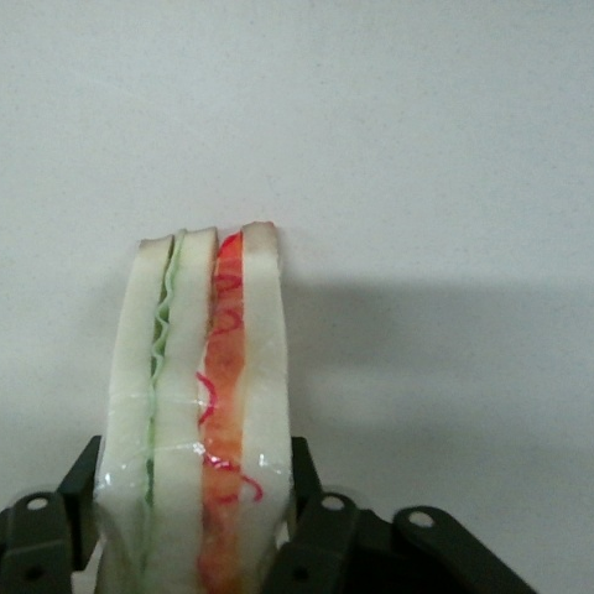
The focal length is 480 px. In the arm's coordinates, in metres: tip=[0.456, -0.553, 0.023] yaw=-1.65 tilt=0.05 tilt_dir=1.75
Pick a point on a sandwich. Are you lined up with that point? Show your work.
Sandwich: pixel (196, 371)
Where the gripper would land: (201, 457)
Offset right in the image ≈ 0.004 m
Offset up in the image ≈ 0.041 m
Image right, in the arm's axes = (cos(yaw), sin(yaw)) = (cos(-1.65), sin(-1.65)) = (-0.079, -0.997)
Image up, in the arm's axes = (-sin(yaw), cos(yaw)) = (0.997, -0.079)
Move = offset right * image right + offset up * image up = 0.004 * (-0.079, -0.997) + 0.041 * (0.997, -0.079) = (0.041, -0.007) m
Goal = tip + move = (0.456, -0.553) + (0.041, -0.007) = (0.497, -0.560) m
Length of the move = sqrt(0.041^2 + (-0.007)^2) = 0.042 m
Lined up (within 0.02 m)? 0.042 >= 0.02, so no
